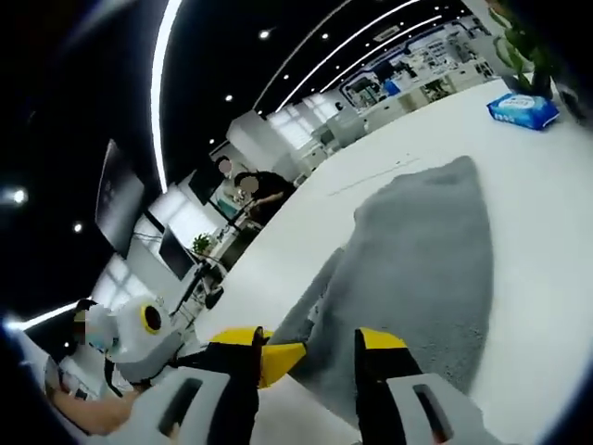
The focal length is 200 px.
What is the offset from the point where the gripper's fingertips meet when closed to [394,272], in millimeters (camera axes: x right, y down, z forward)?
(77, -21, 53)

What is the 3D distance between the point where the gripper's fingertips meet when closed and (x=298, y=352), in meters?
0.037

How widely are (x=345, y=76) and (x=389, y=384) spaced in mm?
7318

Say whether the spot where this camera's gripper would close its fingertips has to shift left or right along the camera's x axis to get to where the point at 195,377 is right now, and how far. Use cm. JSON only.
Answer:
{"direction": "left", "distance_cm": 5.1}

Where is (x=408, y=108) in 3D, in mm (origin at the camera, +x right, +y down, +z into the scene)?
(1394, -1776, 1969)

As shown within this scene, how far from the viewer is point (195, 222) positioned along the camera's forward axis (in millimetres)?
3878

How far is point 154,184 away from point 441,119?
4.596 meters

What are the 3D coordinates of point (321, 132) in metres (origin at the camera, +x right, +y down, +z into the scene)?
(0.207, -1.466, 2.424)

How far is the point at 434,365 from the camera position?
0.304ft

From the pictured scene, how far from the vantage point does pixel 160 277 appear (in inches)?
124.57

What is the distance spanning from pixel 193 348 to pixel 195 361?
1.9cm

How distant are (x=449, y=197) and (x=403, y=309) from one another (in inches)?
5.58

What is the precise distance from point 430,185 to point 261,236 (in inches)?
28.28

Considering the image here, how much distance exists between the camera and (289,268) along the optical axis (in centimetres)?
39.9

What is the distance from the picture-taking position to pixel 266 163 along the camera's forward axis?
13.525ft

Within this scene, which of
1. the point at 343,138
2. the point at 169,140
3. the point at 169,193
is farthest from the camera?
the point at 169,193

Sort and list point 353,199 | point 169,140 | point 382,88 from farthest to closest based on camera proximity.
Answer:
point 382,88
point 169,140
point 353,199

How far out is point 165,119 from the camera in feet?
6.762

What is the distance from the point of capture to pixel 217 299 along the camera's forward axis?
24.28 inches

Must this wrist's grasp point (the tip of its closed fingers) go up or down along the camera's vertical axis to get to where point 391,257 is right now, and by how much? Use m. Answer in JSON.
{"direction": "up", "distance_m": 0.034}

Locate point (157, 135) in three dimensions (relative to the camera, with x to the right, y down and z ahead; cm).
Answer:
(-196.3, -134.6, 175.1)

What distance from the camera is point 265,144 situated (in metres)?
4.001

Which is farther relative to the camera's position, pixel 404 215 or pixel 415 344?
pixel 404 215

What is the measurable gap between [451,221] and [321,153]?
10.387 feet

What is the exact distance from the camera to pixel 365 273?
0.200 meters

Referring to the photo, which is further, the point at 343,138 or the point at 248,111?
the point at 248,111

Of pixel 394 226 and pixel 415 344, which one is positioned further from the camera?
pixel 394 226
